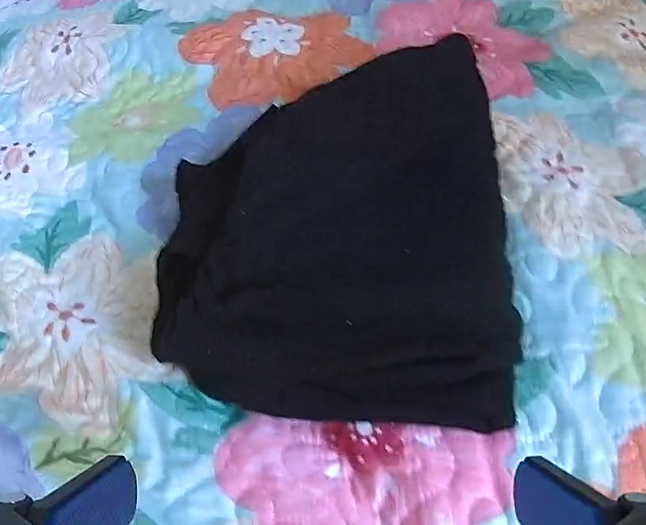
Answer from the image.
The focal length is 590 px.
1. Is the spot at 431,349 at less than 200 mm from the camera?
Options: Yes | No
No
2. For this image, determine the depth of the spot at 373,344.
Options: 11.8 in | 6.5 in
11.8 in
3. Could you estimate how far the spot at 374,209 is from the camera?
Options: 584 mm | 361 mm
361 mm
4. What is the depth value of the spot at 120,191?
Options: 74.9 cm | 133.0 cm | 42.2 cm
42.2 cm
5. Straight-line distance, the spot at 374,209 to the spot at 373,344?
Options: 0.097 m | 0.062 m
0.097 m
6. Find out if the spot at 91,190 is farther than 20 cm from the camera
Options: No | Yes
Yes
